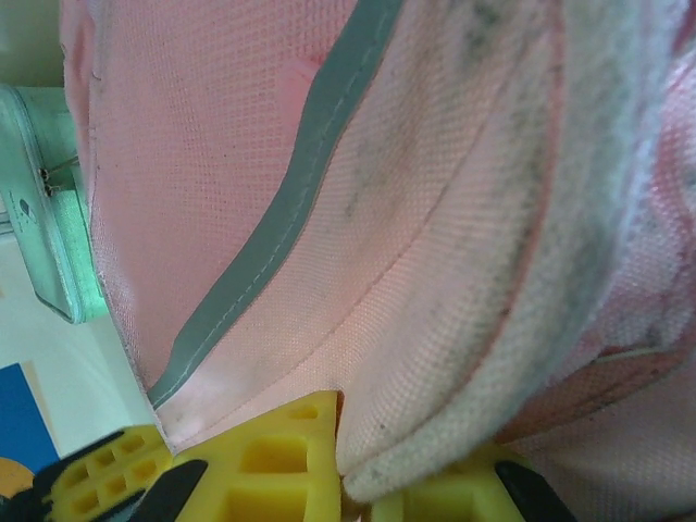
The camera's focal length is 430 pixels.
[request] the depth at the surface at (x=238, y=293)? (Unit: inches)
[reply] I'd say 4.5 inches.
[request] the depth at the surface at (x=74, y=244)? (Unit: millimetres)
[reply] Approximately 432 millimetres.
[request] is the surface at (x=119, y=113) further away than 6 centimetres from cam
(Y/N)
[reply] Y
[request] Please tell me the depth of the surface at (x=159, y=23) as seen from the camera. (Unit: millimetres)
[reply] The camera is 111 millimetres from the surface at (x=159, y=23).
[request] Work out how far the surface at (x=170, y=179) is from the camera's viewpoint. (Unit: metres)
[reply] Roughly 0.133 metres from the viewpoint.
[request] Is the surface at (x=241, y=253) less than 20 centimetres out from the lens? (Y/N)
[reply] Y
